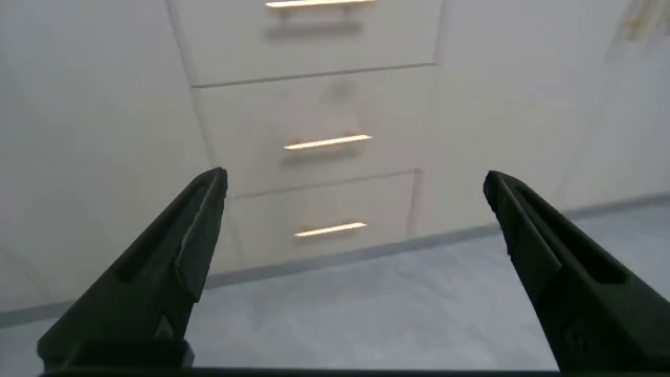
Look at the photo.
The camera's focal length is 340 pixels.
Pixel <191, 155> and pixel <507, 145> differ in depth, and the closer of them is pixel <191, 155>.
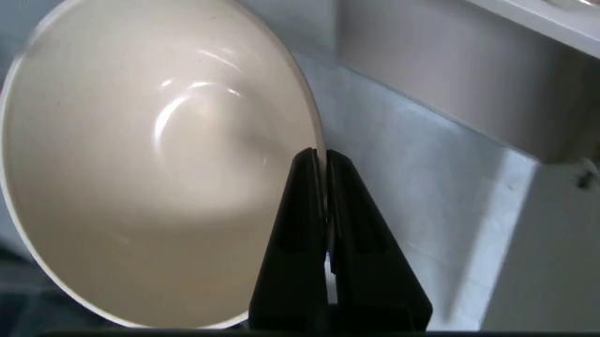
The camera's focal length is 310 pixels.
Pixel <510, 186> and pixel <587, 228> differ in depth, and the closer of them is pixel <587, 228>.
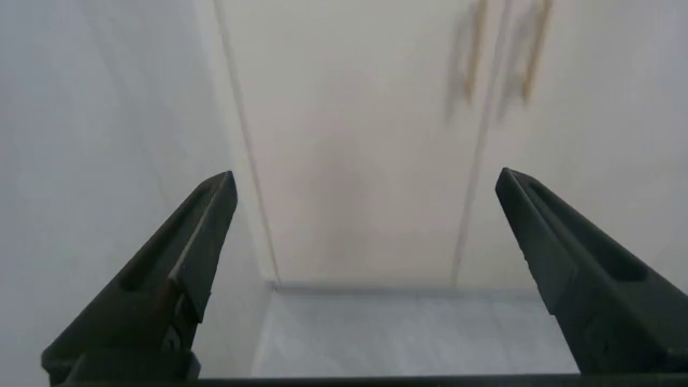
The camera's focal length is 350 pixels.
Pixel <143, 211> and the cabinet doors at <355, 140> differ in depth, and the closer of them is pixel <143, 211>.
